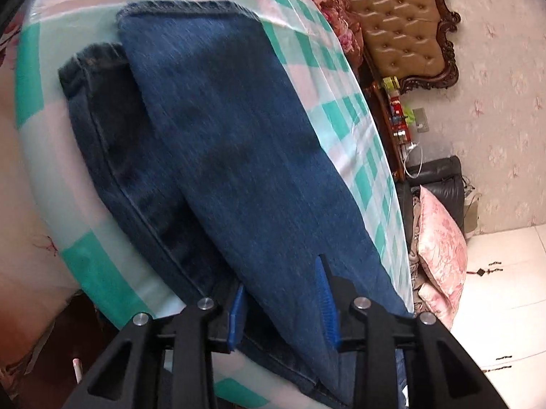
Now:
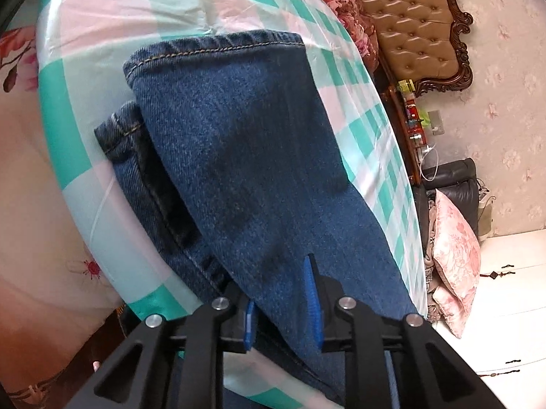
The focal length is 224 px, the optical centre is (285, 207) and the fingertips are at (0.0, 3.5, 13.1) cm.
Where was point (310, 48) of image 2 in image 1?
[283, 28]
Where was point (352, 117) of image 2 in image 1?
[326, 98]
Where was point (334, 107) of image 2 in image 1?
[306, 85]
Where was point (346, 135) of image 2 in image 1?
[318, 114]
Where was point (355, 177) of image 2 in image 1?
[327, 152]
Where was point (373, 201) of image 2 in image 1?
[349, 182]
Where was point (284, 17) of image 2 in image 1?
out of view
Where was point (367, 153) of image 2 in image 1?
[342, 135]
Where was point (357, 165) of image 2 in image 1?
[330, 143]
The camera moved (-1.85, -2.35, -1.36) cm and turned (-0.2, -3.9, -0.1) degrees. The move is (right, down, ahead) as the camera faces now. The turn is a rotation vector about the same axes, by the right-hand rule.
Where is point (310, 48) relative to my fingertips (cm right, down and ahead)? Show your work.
In image 1: (283, 28)
Lens distortion: too large to triangulate
Depth ≈ 21.0 cm
Right of the camera ≈ 2.9 cm
Down from the camera ≈ -18.6 cm
Offset = (right, down, depth) - fingertips = (2.9, -18.6, 21.0) - (0.0, 3.5, 13.1) = (2.9, -22.1, 7.9) cm
Would the fingertips close on that exact spot? no
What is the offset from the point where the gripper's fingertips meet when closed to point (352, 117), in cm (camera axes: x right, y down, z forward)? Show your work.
In image 1: (326, 98)
Lens distortion: too large to triangulate
Depth ≈ 28.3 cm
Right of the camera ≈ 9.3 cm
Down from the camera ≈ -12.6 cm
Offset = (right, down, depth) - fingertips = (9.3, -12.6, 28.3) - (0.0, 3.5, 13.1) = (9.3, -16.1, 15.2) cm
Would the fingertips close on that exact spot? no
